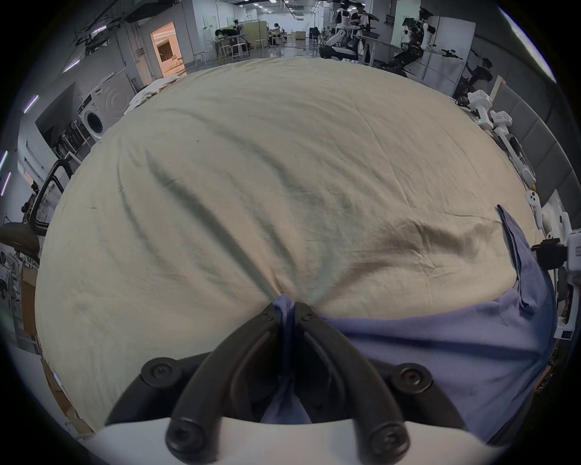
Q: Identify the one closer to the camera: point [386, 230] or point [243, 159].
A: point [386, 230]
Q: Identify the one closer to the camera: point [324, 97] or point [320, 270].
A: point [320, 270]
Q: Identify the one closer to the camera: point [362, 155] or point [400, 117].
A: point [362, 155]
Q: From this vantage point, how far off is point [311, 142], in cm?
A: 15.2
